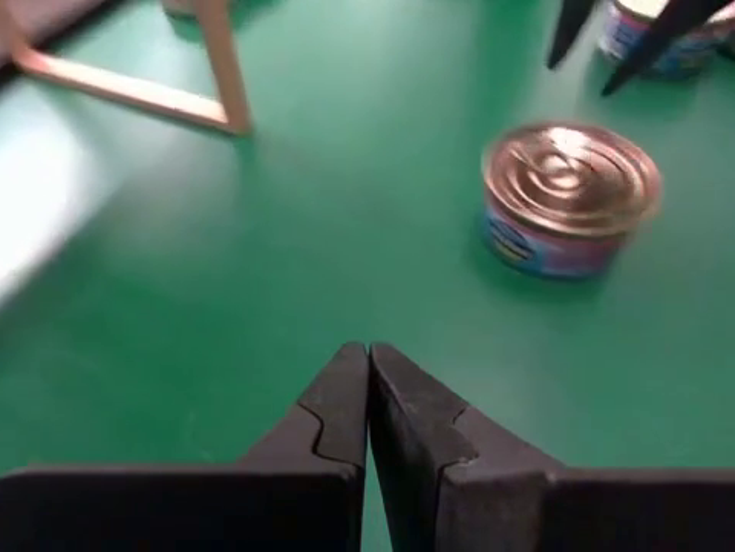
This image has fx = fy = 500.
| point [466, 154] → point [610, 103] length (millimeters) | 120 |
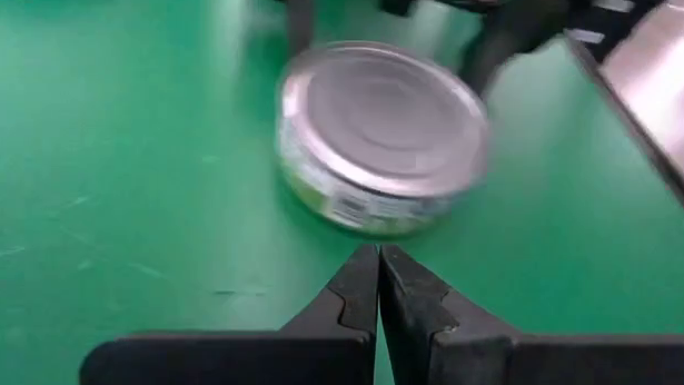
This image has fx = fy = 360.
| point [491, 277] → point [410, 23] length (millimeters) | 187 |
